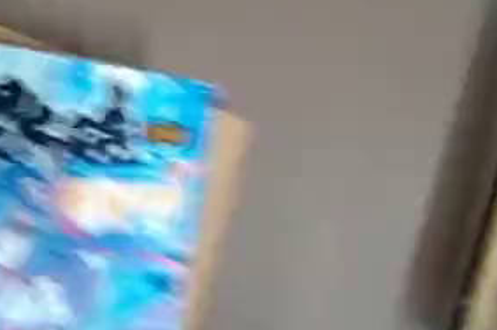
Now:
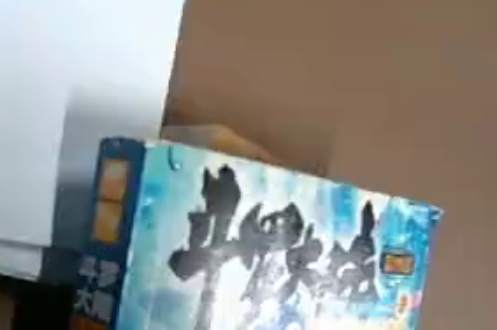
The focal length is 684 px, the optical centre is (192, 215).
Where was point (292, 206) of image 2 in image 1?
[12, 78]
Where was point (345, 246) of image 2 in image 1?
[92, 117]
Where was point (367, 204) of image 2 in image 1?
[113, 78]
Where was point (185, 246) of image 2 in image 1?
out of view
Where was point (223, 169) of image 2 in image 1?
out of view
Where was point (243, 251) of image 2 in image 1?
out of view
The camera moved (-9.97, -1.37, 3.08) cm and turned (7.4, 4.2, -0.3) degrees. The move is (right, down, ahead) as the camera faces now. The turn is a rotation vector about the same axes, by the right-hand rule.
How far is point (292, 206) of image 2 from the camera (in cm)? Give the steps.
Match in image 1: (12, 78)
Lens distortion: small
Corrected for the turn = (12, 78) rotated by (-7.4, -4.2, 0.3) degrees = (-39, 165)
Parallax in x = -39 - 292 = -331 px
Pixels from centre = -39 - 192 = -231 px
Depth = (focal length × move right - pixels from centre × move ahead) / parallax = (684 × (-9.97) - (-231) × 3.08) / (-331) = (-6819.48 - (-711.48)) / (-331) = -6108 / (-331) = 18.5 cm
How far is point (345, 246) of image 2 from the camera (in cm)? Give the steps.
Match in image 1: (92, 117)
Lens distortion: small
Corrected for the turn = (92, 117) rotated by (-7.4, -4.2, 0.3) degrees = (42, 205)
Parallax in x = 42 - 345 = -303 px
Pixels from centre = 42 - 192 = -150 px
Depth = (focal length × move right - pixels from centre × move ahead) / parallax = (684 × (-9.97) - (-150) × 3.08) / (-303) = (-6819.48 - (-462)) / (-303) = -6357.48 / (-303) = 21.0 cm
